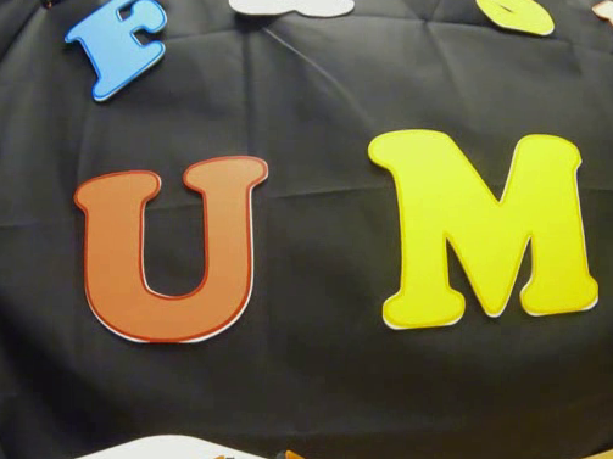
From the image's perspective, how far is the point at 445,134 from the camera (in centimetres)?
67.4

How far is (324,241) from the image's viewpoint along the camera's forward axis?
616 mm

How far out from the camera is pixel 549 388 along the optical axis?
0.572 metres

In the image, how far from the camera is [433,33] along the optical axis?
0.754 meters

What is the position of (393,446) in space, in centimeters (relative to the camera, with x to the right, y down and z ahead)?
(15.5, 39.4, 53.8)

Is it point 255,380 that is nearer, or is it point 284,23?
point 255,380

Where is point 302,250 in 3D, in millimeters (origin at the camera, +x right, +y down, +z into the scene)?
(-5, 36, 609)

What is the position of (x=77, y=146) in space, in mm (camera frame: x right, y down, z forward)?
(-418, -196, 630)

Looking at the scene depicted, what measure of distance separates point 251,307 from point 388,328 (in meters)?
0.218

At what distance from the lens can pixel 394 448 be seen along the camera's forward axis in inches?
21.14

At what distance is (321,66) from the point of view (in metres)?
0.705

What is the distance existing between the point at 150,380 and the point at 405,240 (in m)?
0.479

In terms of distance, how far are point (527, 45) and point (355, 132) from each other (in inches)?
25.17

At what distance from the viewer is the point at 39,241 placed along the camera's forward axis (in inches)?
22.30

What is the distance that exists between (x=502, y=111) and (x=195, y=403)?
2.803 ft

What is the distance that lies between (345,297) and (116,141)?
510mm

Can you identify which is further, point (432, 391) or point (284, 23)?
point (284, 23)

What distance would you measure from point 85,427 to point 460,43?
1164 millimetres

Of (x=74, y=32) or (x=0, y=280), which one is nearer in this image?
(x=0, y=280)

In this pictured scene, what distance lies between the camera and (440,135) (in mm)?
667

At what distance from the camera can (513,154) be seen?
26.93 inches
